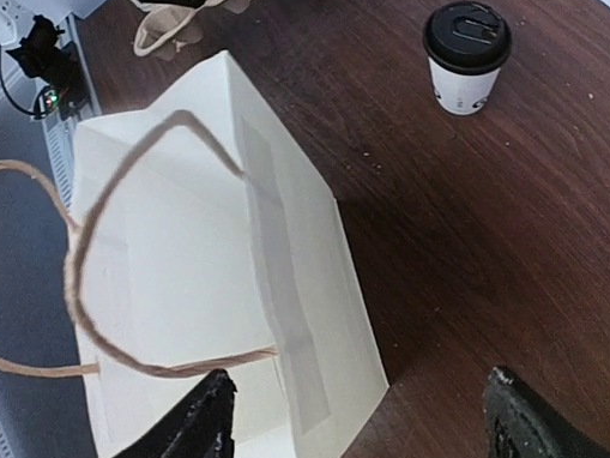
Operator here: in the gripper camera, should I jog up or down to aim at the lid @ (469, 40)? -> up
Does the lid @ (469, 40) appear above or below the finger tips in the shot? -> above
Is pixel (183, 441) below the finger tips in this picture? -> yes
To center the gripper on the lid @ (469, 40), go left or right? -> right
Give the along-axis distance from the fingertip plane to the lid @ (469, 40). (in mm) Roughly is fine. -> about 314 millimeters
